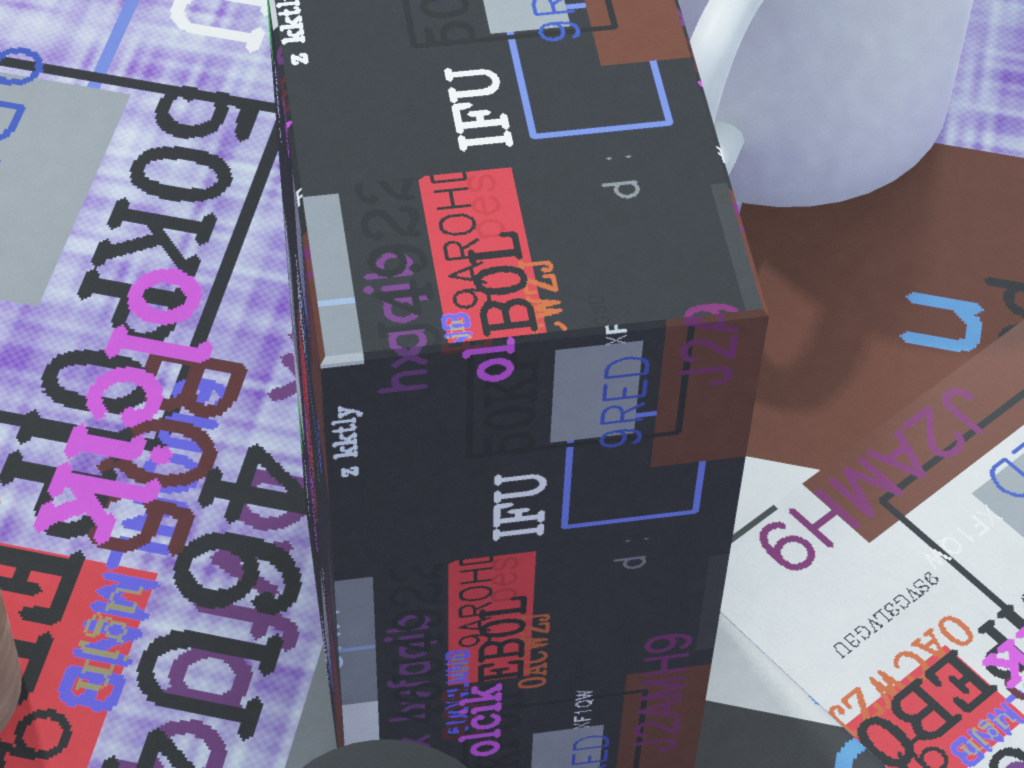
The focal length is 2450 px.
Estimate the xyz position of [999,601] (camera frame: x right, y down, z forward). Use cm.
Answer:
(10.1, 4.5, 50.8)

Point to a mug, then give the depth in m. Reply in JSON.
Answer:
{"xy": [824, 90], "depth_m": 0.544}

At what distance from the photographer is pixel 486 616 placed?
404mm

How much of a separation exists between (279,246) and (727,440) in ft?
0.691

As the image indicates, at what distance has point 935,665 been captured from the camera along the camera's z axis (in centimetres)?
49.8

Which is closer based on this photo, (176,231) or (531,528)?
(531,528)

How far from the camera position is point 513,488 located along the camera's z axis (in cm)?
37.7

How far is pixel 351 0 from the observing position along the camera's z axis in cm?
39.0

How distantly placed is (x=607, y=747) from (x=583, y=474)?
87mm

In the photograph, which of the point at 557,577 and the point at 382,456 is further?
the point at 557,577

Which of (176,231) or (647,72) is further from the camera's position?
(176,231)

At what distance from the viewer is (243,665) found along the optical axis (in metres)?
0.494

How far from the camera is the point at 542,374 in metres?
0.355

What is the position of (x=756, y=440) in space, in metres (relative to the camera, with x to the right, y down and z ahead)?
(0.053, 0.012, 0.532)

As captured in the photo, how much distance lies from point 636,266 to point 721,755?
15.8cm

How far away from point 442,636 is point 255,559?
0.365 ft

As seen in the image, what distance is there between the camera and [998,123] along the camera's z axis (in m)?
0.593

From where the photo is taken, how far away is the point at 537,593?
401mm
